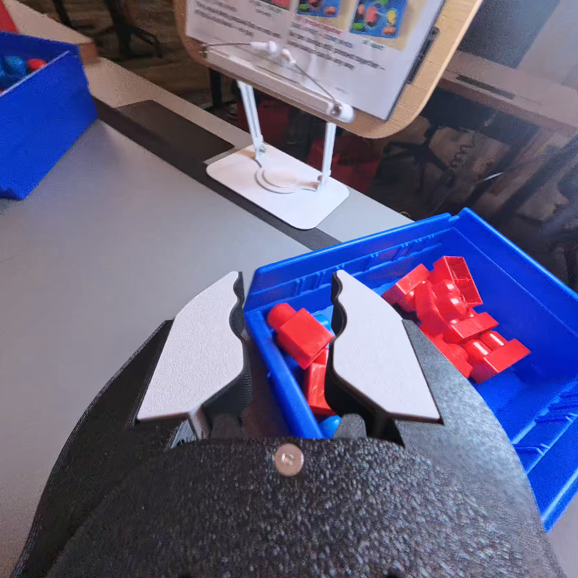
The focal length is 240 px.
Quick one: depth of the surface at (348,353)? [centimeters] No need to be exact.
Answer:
8cm.
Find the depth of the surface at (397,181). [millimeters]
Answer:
1955mm.
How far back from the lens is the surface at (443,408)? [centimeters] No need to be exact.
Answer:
6cm.
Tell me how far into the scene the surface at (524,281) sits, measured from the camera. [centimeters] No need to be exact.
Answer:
27cm.
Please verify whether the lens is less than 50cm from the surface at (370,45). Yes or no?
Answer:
Yes.
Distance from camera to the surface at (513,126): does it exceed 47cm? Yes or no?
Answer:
Yes.
